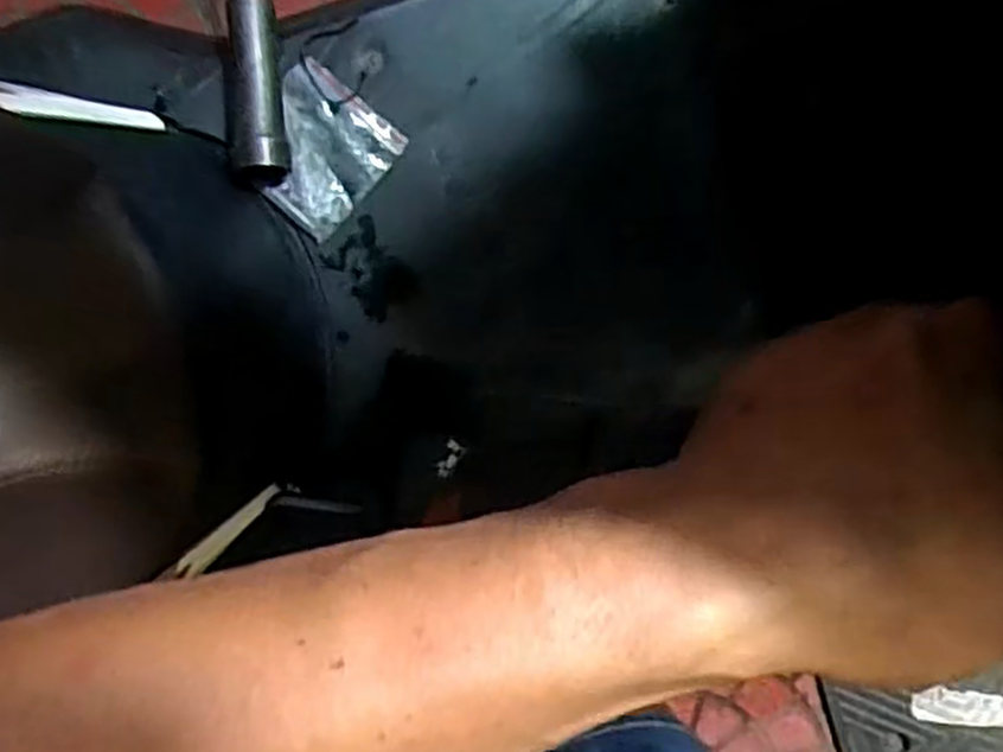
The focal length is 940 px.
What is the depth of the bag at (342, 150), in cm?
69.9
